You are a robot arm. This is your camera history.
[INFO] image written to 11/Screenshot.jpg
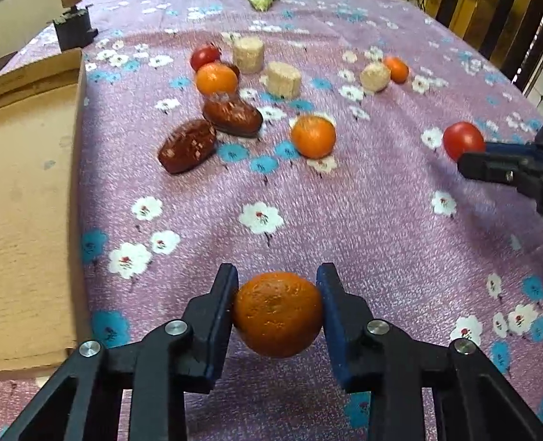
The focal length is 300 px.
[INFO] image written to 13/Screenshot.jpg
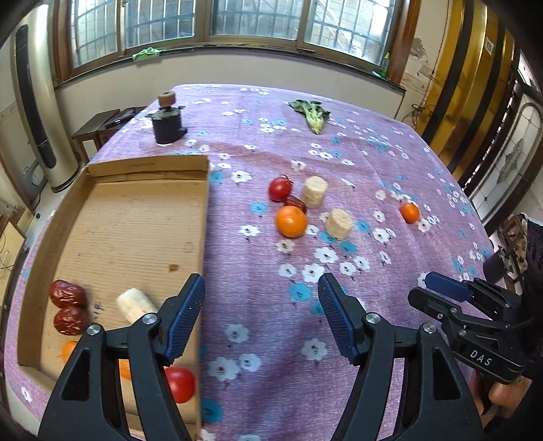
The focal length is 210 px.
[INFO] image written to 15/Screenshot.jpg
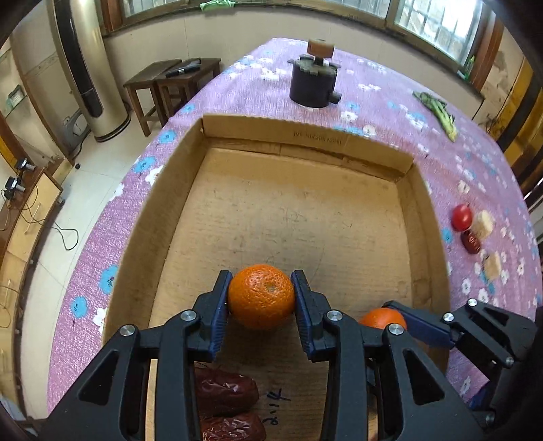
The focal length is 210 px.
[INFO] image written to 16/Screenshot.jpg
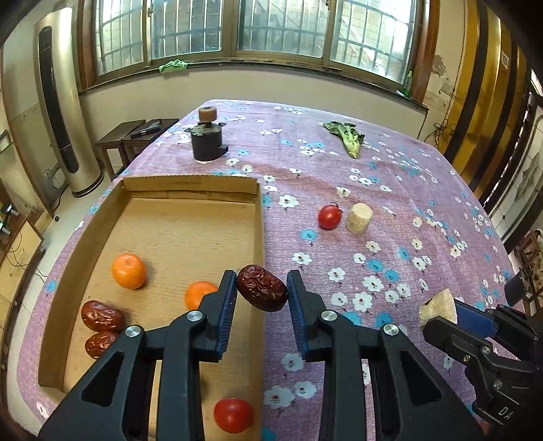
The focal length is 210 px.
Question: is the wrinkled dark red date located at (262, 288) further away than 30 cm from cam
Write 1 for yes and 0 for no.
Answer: 0

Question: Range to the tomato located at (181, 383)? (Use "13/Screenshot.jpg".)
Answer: About 11.1 cm.

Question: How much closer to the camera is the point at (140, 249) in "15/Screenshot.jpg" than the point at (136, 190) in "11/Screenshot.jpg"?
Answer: 7.3 cm.

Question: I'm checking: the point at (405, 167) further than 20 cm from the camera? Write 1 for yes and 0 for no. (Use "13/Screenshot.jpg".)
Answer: 1

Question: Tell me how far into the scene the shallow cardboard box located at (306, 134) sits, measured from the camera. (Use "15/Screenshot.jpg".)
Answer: About 16.2 cm.

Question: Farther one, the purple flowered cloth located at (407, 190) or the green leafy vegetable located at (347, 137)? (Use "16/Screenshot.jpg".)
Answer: The green leafy vegetable.

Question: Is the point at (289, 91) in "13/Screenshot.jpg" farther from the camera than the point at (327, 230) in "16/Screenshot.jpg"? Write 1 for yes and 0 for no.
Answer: 1

